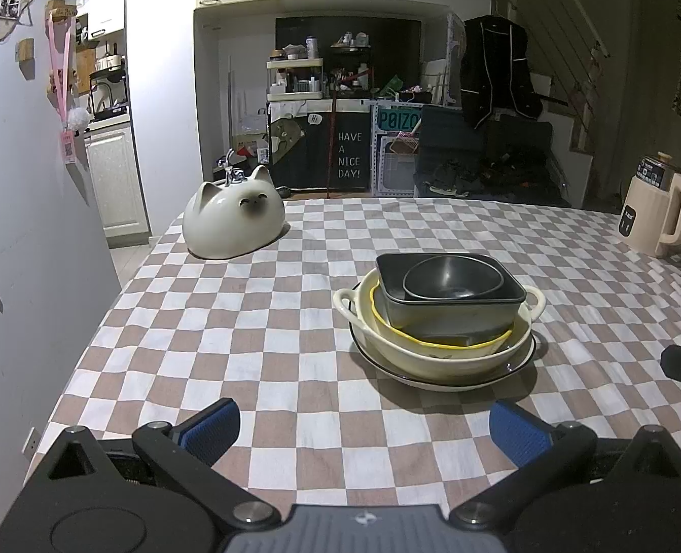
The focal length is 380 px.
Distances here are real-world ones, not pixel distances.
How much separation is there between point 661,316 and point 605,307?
0.385 feet

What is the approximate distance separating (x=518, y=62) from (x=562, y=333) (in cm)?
207.3

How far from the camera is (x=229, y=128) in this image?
2.430 meters

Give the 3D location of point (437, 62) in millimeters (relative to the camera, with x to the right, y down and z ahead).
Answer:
(564, -1330, 2006)

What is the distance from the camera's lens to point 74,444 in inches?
2.93

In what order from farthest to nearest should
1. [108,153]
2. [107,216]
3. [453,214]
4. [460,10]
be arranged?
[107,216] → [108,153] → [460,10] → [453,214]

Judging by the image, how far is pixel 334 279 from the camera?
521 mm

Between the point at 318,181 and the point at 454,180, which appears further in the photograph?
the point at 318,181

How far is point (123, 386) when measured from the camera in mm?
339

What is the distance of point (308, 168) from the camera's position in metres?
2.264

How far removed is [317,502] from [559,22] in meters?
2.744

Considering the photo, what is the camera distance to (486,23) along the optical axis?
169.7 cm

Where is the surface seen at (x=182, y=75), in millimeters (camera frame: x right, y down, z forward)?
(-915, -1172, 1821)

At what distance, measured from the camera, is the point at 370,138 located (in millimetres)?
2158

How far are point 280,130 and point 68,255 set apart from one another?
154.1 cm

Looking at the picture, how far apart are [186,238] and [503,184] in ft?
5.994

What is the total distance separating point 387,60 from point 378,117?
1.698ft

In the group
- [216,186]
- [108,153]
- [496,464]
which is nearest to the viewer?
[496,464]

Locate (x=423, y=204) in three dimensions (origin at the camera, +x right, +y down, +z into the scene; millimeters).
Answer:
(173, -154, 779)

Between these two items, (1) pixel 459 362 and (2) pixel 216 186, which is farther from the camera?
(2) pixel 216 186

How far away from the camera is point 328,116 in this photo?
2.108 metres

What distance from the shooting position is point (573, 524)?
0.044 metres

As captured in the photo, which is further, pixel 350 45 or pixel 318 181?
pixel 318 181
